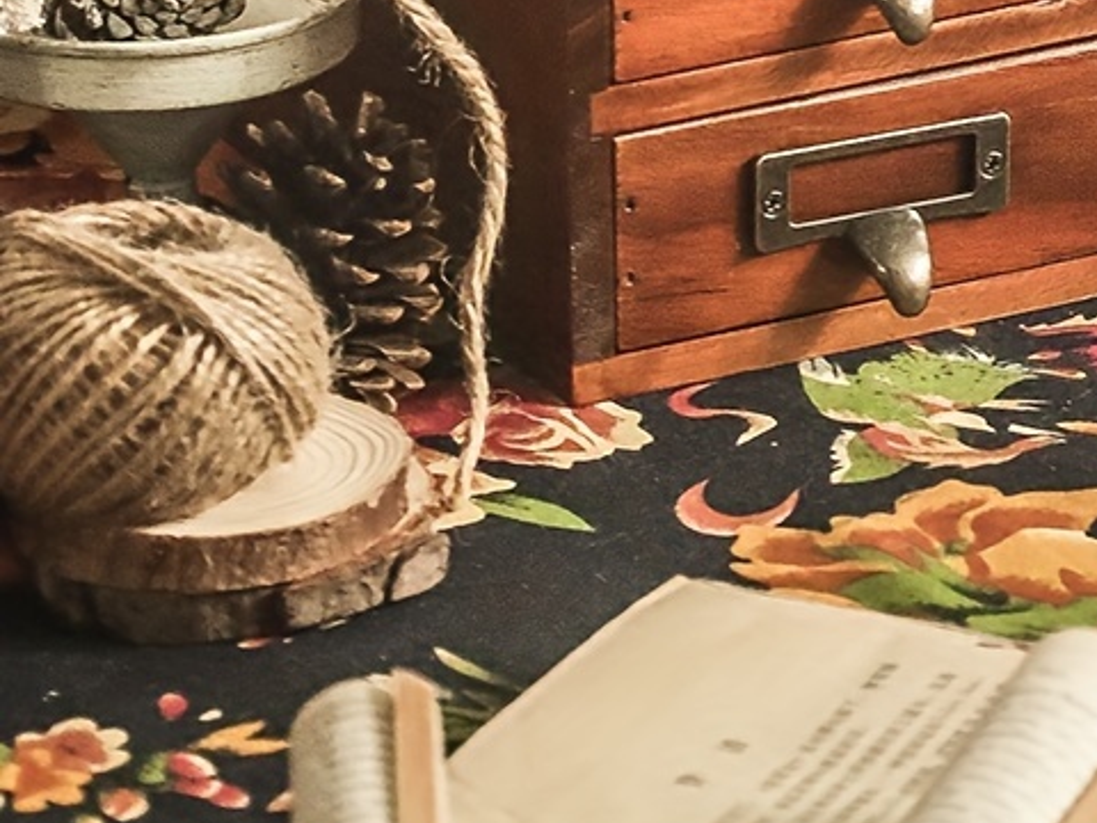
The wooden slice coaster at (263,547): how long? 6.9 cm
